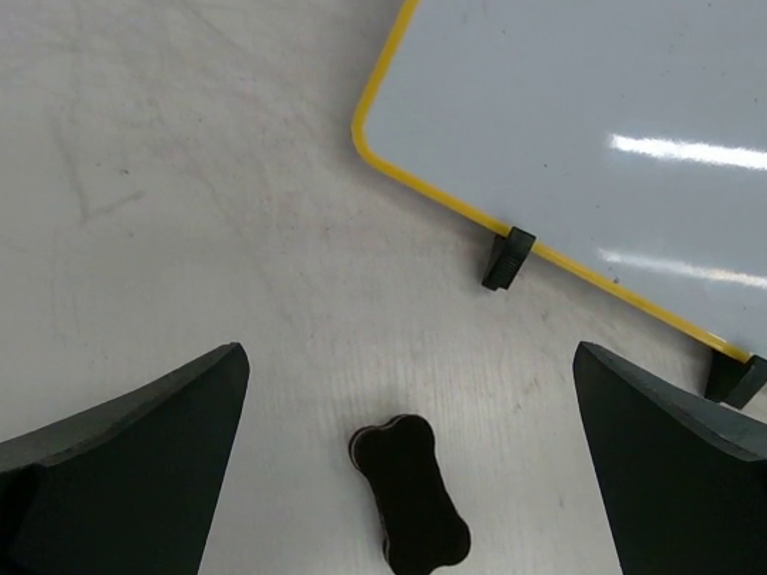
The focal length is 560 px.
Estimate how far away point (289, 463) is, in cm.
26.6
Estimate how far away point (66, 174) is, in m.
0.272
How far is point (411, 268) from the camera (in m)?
0.300
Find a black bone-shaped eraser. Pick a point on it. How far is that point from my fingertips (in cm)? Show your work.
Where the fingertips would meet: pixel (409, 356), depth ≈ 14.9 cm
Black bone-shaped eraser: pixel (427, 535), depth ≈ 25.4 cm
Ahead = object depth - fingertip depth = 25.4 - 14.9 = 10.5 cm
Right of the fingertips ≈ 0.7 cm
Down from the fingertips ≈ 9.4 cm
Straight-line distance = √(ahead² + right² + down²) = √(10.5² + 0.7² + 9.4²) = 14.1 cm
